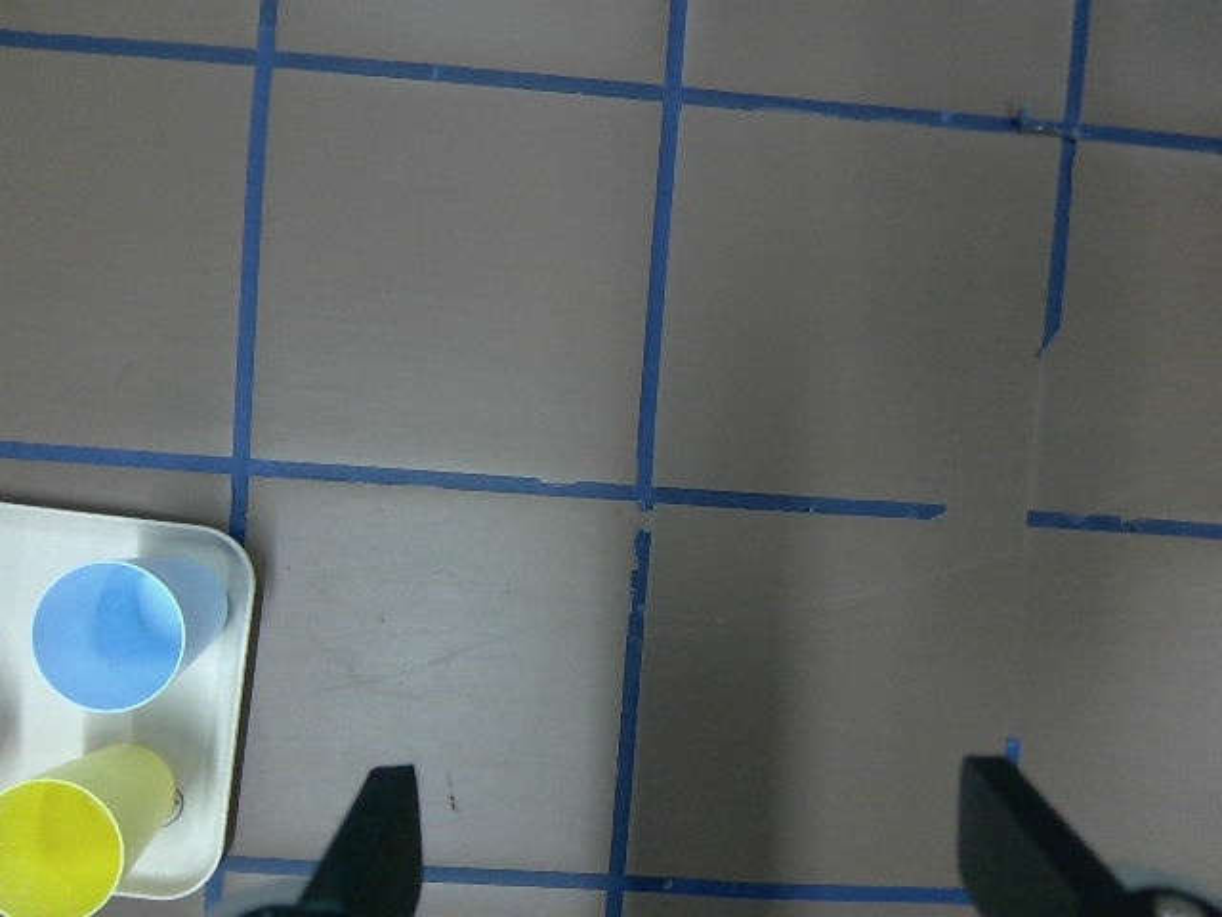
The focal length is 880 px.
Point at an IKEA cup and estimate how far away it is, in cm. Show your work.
Position in the image: (121, 625)
Endpoints: (129, 560), (129, 707)
Size in pixels = 707 − 560 = 147 px
Physical size ≈ 7.5 cm
Distance = focal length × physical size / size in pixels = 880 × 7.5 / 147 = 44.9 cm
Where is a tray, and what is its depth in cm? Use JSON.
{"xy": [188, 725], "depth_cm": 52.2}
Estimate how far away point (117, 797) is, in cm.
45.6
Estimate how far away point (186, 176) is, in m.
0.513
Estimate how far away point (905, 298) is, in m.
0.536
